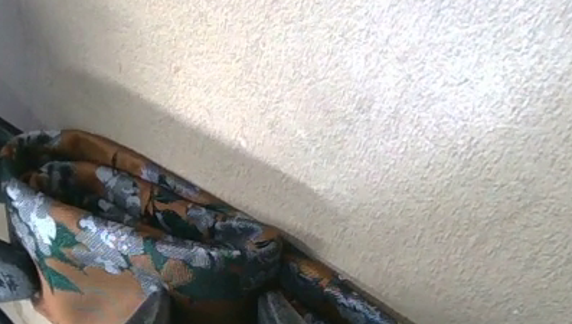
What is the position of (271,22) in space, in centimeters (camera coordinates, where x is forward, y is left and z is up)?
(13.3, 0.3, 2.8)

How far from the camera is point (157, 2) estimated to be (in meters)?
0.15

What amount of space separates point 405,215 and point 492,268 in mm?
19

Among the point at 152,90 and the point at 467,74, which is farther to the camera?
the point at 152,90

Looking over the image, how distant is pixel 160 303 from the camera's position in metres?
0.13

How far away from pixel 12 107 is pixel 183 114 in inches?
3.91

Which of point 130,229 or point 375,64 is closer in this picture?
point 375,64

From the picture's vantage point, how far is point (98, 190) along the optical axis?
164 millimetres

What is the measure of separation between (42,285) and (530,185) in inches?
4.77

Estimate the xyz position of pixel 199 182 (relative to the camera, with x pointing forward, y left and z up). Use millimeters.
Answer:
(166, 23, -6)

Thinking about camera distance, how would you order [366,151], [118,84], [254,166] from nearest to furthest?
[366,151] → [254,166] → [118,84]

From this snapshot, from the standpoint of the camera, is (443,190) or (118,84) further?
(118,84)

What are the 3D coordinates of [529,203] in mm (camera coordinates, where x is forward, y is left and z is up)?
(108, -40, -7)

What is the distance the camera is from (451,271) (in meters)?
0.12

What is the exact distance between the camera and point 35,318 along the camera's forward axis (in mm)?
287

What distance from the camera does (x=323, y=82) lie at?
12.9 centimetres

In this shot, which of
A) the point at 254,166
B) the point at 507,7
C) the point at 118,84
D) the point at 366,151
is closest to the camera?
the point at 507,7

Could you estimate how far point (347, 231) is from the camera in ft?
0.45

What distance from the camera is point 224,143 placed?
0.15 m

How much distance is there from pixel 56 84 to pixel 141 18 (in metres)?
0.06

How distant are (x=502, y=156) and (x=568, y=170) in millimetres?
11

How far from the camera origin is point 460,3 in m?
0.11

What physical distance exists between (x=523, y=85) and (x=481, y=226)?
26 mm
